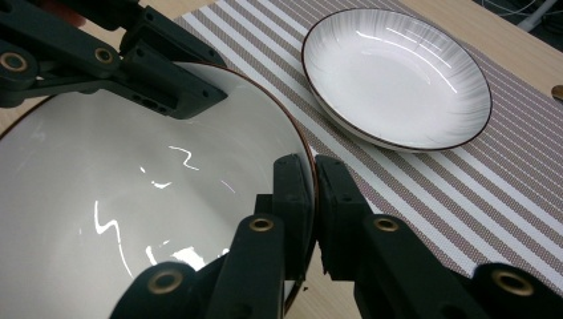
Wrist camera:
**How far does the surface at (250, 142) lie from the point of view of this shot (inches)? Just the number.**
4.9

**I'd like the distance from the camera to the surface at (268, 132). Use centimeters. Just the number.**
10.6

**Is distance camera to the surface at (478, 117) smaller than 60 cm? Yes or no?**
yes

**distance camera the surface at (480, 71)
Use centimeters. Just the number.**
28.2

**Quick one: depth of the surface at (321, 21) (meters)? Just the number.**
0.288

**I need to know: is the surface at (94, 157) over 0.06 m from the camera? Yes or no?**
yes

